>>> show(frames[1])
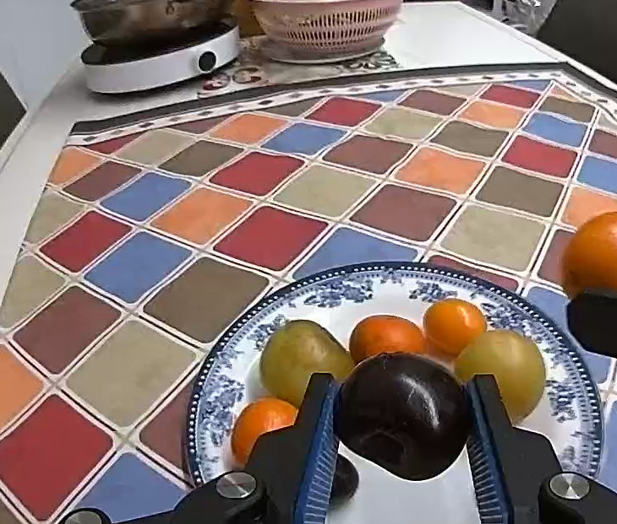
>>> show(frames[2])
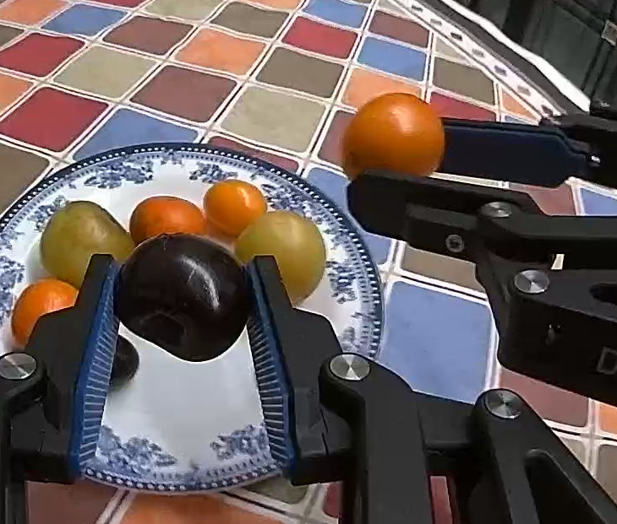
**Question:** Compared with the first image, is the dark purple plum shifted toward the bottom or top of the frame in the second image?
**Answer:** top

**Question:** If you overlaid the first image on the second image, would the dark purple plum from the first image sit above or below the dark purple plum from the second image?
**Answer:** below

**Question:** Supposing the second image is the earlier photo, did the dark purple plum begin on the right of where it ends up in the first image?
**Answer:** no

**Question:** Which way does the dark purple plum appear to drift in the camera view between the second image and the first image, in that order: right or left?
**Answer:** right

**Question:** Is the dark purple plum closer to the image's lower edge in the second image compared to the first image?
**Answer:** no

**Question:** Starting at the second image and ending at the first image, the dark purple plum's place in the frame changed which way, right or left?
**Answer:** right

